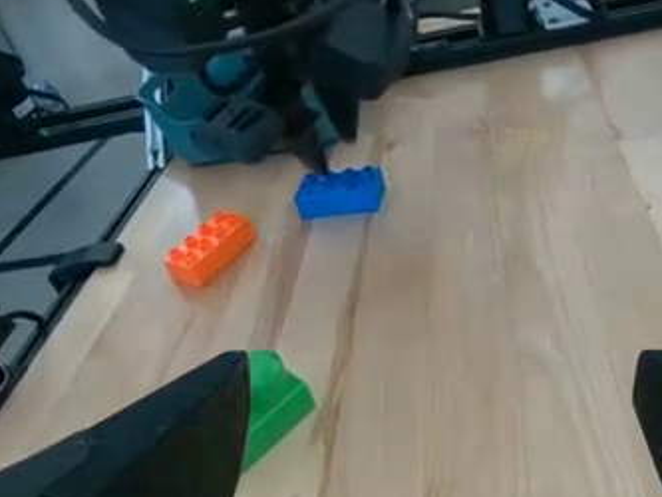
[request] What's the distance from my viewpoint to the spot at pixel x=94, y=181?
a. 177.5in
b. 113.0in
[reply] b. 113.0in
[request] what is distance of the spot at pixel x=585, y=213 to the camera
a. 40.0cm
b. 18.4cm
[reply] a. 40.0cm
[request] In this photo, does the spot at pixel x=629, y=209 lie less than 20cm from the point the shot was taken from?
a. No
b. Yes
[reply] a. No
